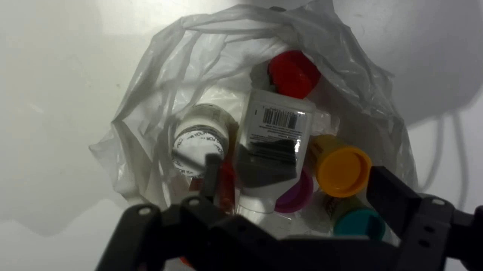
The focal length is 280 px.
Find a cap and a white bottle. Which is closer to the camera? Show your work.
Cap: pixel (294, 200), depth ≈ 26.7 cm
White bottle: pixel (276, 124), depth ≈ 20.0 cm
Compare the depths: 20.0 < 26.7
Closer: white bottle
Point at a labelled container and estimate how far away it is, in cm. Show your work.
Pixel: (341, 163)
Edge pixels: (324, 191), (348, 145)
Size in the image = √((348 - 324)² + (191 - 145)²) = 52 px
True size ≈ 4.9 cm
Depth = focal length × true size / size in the image = 280 × 4.9 / 52 = 26.4 cm
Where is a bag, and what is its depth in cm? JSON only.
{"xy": [212, 51], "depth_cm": 23.2}
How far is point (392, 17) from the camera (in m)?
0.263
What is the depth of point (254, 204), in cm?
20.9
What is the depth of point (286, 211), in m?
0.268
